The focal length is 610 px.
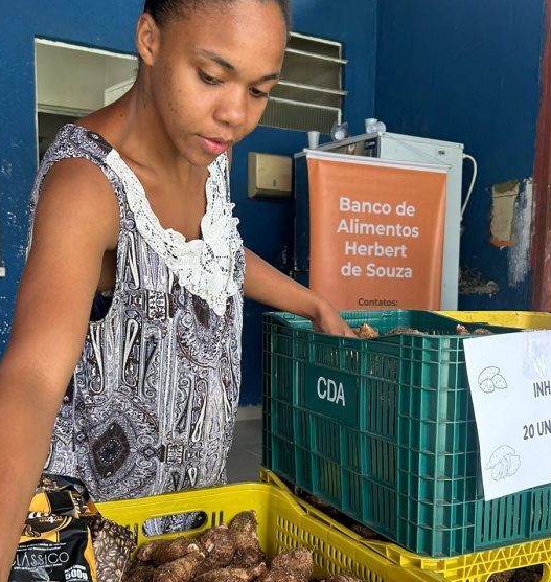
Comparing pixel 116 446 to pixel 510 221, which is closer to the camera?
pixel 116 446

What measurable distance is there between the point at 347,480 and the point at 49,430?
56 centimetres

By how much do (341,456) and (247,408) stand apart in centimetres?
333

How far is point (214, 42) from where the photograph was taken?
78 cm

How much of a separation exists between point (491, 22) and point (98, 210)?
3543 mm

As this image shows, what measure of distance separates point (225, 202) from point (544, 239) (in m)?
2.73

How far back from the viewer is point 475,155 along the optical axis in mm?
3788

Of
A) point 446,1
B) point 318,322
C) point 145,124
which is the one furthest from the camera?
point 446,1

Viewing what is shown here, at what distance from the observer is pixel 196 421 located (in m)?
1.13

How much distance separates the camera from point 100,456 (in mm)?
1086

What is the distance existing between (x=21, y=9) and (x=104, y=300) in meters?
3.12

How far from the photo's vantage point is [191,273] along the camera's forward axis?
1.05m

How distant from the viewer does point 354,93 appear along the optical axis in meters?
4.55

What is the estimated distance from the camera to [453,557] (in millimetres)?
859

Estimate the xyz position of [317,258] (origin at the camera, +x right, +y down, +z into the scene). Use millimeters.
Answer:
(211, -167, 3083)

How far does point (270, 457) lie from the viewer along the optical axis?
1.29m

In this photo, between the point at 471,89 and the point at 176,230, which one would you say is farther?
the point at 471,89

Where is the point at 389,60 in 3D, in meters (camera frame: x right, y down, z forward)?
(0.85, -1.71, 4.48)

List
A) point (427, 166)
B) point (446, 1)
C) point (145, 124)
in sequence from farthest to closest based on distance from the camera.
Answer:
point (446, 1), point (427, 166), point (145, 124)

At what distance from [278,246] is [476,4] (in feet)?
6.61

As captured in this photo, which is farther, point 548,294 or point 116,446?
point 548,294

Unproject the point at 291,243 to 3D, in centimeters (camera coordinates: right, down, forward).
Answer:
(11, -34, 438)

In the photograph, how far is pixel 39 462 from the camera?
0.62 m
